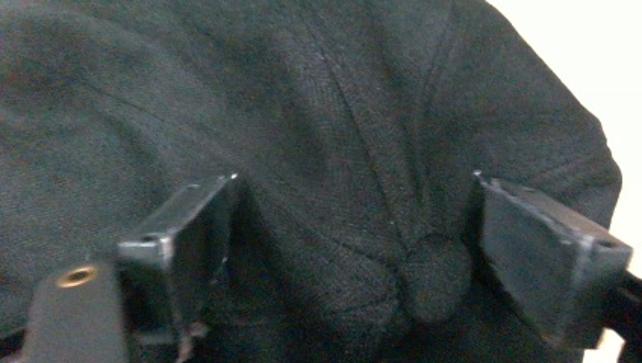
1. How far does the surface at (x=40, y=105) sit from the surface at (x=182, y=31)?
60 mm
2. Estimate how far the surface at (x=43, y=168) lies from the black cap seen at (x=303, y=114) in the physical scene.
92 mm
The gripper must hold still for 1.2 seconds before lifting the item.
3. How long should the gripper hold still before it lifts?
1.2 seconds
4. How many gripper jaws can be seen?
Two jaws
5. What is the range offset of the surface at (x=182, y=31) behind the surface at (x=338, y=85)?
20 mm
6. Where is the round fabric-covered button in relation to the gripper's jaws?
Between the two jaws
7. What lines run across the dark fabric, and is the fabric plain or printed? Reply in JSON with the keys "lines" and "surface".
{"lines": "seams", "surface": "plain"}
